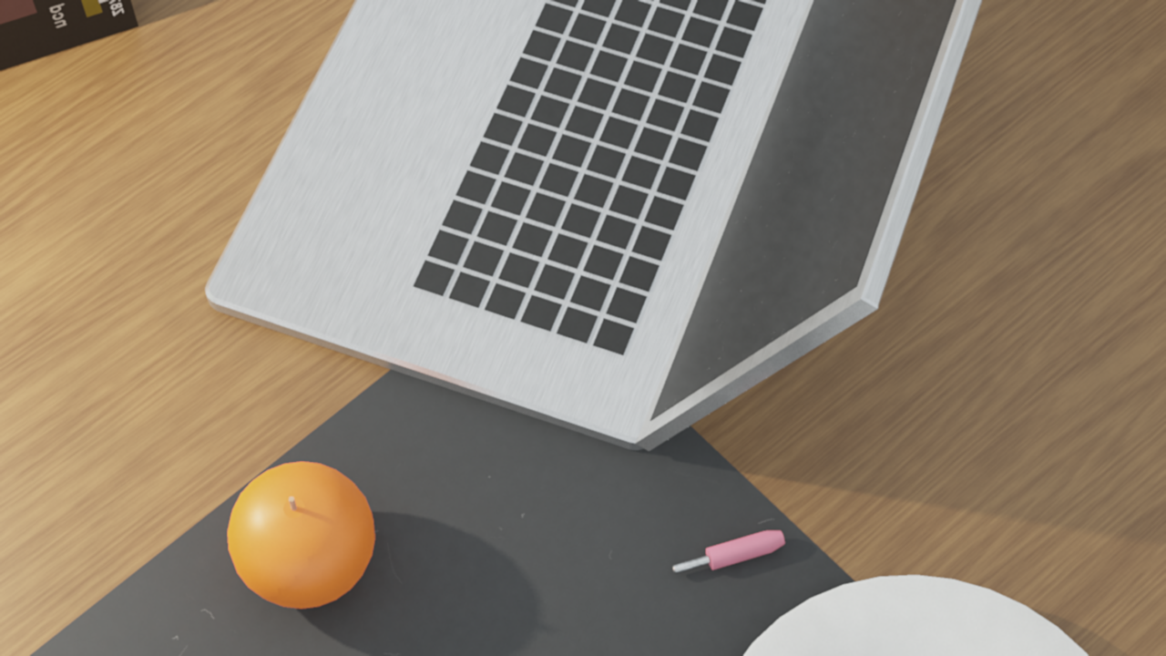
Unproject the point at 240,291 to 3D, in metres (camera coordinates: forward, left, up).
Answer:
(1.010, 0.170, 0.018)

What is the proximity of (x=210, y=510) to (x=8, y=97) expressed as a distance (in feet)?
0.883

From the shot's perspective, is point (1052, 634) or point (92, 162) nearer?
point (1052, 634)

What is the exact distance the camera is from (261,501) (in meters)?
0.906

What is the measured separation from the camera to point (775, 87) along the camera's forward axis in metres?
1.071

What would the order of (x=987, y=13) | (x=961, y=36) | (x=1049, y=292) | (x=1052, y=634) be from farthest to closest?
1. (x=987, y=13)
2. (x=1049, y=292)
3. (x=1052, y=634)
4. (x=961, y=36)

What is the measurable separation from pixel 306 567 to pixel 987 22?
48.5cm

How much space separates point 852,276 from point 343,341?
0.962 ft

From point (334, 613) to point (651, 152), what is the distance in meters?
0.289

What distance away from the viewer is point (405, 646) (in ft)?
3.069

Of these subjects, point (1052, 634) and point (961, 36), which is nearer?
point (961, 36)

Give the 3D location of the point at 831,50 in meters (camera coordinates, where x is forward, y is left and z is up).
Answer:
(1.006, -0.123, 0.137)

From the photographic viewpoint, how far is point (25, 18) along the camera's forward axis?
3.476 ft

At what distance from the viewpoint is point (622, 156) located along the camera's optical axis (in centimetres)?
104.9

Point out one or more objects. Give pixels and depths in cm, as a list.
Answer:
- laptop [597,195]: 103.8 cm

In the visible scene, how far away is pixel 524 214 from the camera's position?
1033mm

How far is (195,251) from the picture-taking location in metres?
1.035

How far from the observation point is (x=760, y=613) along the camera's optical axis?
94.5 cm
